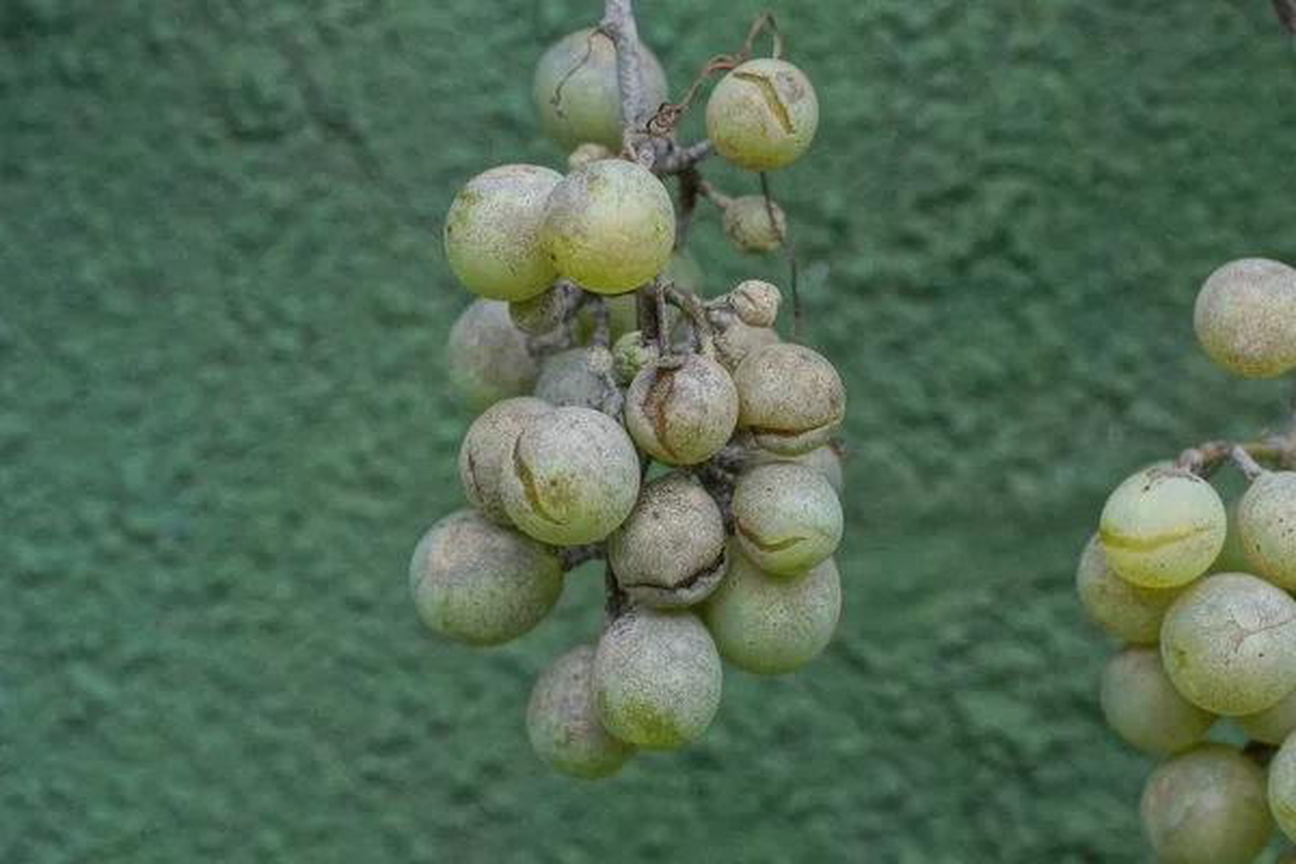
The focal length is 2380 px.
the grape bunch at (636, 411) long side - 8.7 cm.
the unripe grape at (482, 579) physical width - 1.5 cm.
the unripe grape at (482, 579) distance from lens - 28.5 cm.
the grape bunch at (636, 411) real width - 4.3 cm.
